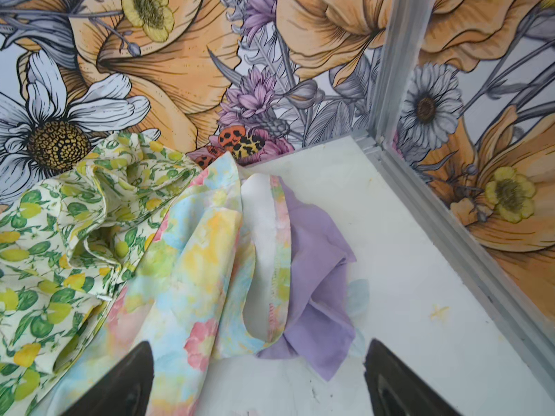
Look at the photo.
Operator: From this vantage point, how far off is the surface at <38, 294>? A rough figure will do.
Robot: 22 cm.
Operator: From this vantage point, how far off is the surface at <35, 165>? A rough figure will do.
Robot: 37 cm.
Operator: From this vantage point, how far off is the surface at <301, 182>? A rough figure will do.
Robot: 42 cm.
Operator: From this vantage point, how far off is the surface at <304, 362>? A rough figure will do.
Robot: 26 cm.
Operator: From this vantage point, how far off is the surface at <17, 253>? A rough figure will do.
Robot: 24 cm.
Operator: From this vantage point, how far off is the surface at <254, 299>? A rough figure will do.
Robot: 23 cm.
